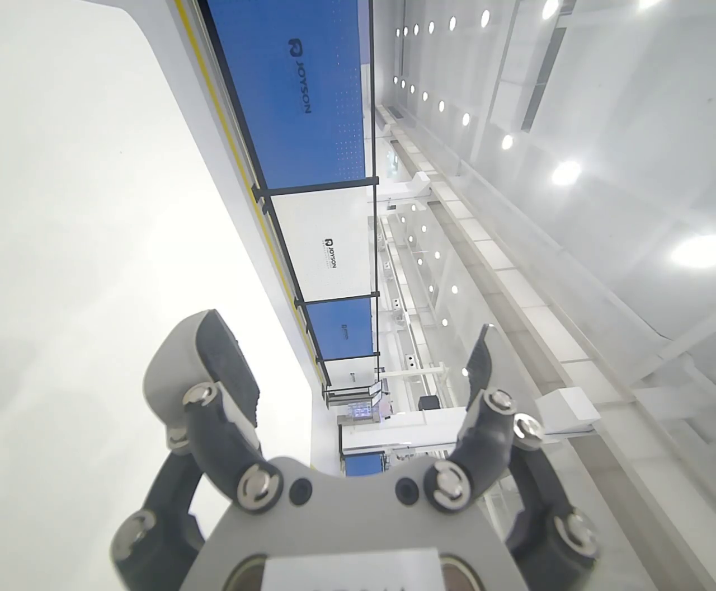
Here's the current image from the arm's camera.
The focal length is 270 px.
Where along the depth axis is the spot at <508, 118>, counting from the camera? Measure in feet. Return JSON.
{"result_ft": 13}

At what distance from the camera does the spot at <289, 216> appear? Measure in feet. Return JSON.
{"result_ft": 7}

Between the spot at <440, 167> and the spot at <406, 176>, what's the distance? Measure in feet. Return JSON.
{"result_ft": 3}

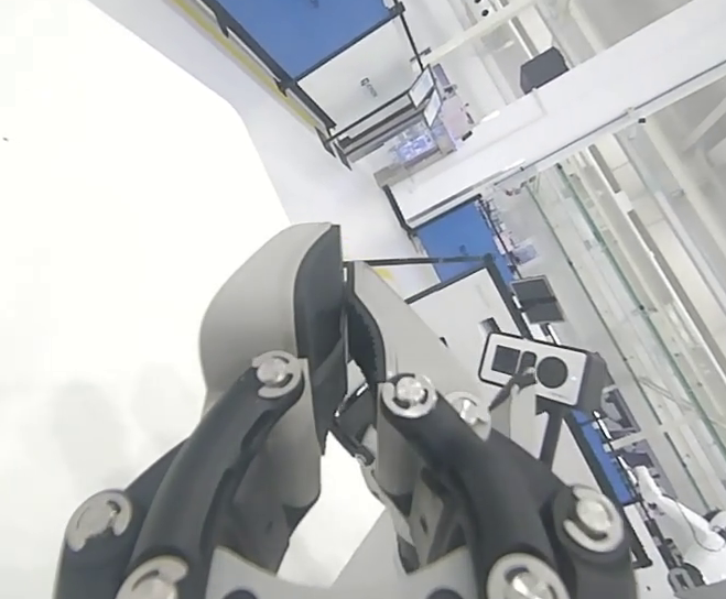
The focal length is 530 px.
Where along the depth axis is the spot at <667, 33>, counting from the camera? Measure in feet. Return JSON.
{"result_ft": 8}

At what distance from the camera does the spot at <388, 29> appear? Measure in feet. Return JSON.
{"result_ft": 10}

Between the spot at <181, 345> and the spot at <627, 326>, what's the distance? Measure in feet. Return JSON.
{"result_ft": 16}

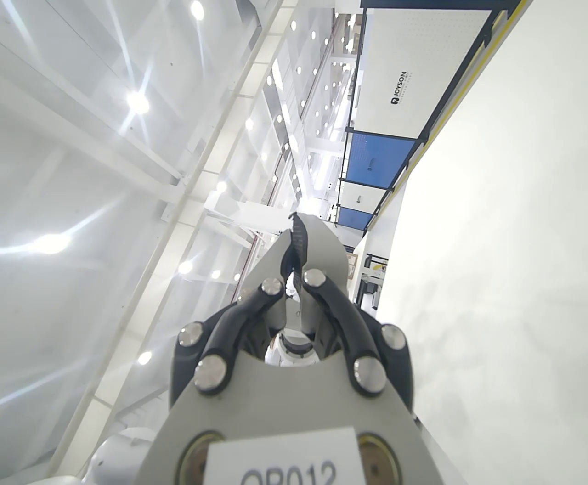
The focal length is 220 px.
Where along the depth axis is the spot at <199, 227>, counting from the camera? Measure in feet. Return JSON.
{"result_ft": 20}

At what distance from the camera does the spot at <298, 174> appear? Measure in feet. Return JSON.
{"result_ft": 27}

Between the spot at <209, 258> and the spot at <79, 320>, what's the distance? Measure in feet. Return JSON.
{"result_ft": 11}

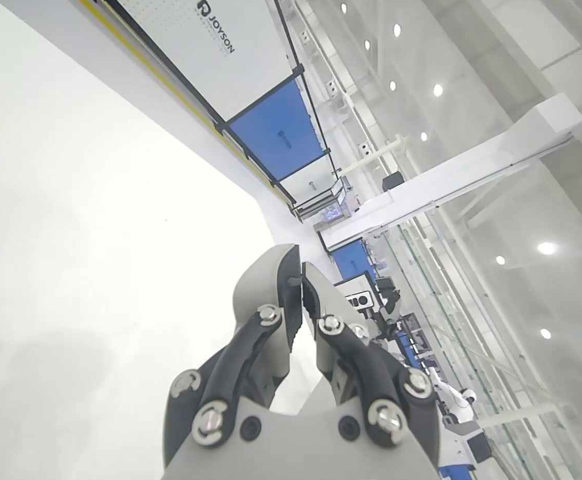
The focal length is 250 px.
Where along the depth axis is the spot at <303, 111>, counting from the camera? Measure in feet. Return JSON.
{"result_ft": 8}

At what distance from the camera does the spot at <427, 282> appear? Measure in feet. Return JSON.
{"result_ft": 15}

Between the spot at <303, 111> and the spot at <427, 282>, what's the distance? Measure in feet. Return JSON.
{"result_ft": 13}

